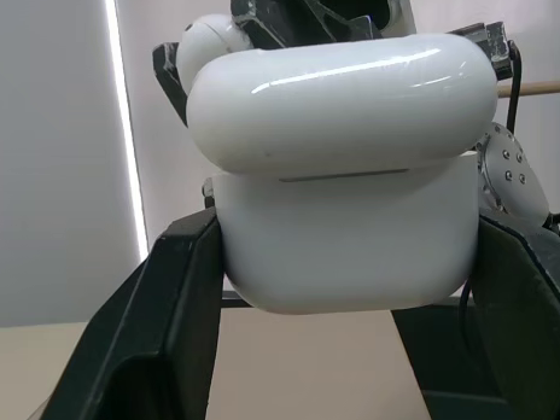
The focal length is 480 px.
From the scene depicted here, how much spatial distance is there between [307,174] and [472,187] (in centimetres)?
3.0

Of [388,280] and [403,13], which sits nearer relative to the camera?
[388,280]

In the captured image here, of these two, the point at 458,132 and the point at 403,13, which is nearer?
the point at 458,132

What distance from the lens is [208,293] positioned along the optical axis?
0.085m

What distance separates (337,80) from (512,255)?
4.0 cm

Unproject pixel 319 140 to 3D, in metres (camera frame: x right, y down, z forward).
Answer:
(0.006, -0.011, 0.074)

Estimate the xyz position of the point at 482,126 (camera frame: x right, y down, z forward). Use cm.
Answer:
(3.2, -1.3, 7.3)

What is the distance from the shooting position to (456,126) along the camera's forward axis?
72 mm

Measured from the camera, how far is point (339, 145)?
74 mm

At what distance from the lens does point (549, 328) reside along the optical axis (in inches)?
2.48

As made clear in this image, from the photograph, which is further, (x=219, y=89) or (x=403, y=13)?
(x=403, y=13)

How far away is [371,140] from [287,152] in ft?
0.044

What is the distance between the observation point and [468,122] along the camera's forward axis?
72 mm

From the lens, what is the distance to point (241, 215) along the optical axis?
0.089 metres

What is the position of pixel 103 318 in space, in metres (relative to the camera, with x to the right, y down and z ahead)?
(-0.024, 0.015, 0.066)

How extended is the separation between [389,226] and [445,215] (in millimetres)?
10

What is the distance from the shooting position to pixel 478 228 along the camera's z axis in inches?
3.56

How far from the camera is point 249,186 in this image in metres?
0.088

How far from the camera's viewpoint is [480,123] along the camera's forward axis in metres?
0.073

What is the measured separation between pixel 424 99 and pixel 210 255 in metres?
0.046

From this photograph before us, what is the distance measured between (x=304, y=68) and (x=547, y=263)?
0.152 feet
